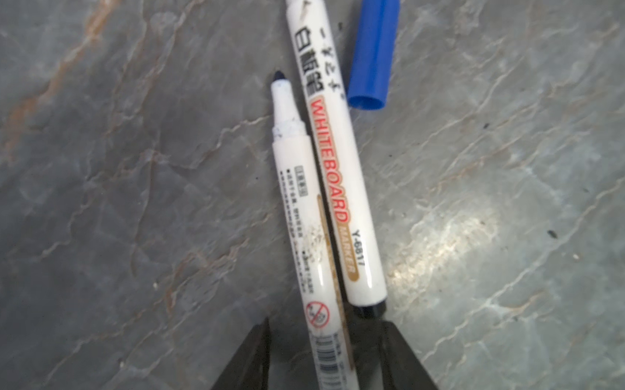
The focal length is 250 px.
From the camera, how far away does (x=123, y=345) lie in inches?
3.97

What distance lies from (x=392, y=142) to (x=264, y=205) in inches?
2.12

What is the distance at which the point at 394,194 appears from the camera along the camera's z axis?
0.311ft

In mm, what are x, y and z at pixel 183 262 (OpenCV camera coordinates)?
(-50, 25, 99)

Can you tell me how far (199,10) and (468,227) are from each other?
128mm

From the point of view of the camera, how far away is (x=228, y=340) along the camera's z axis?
0.325 feet

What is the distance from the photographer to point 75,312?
10.1 centimetres

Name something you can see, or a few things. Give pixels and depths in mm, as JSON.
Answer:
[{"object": "loose blue plastic cap", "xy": [373, 46], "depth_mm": 83}, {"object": "grey veined tabletop", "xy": [113, 210], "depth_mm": 99}]

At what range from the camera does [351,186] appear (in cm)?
8.3

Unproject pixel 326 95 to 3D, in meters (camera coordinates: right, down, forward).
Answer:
(0.005, -0.031, 0.082)

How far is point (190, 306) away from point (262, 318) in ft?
0.094

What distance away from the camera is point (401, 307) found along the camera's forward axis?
96 mm

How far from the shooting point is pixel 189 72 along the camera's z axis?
0.097 m

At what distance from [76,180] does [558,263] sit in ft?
0.623

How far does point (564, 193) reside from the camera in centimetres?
9.2
